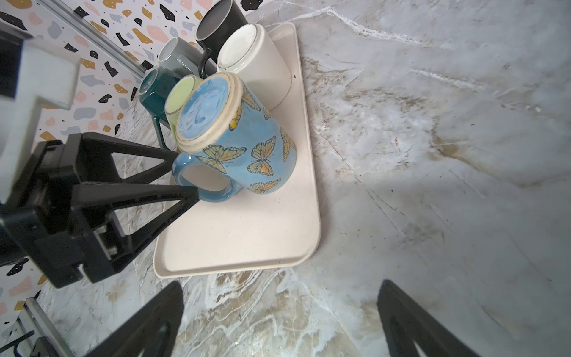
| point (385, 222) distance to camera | 7.2 in |
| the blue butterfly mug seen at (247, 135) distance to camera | 7.1 in |
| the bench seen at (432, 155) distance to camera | 7.2 in |
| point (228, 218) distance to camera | 10.9 in |
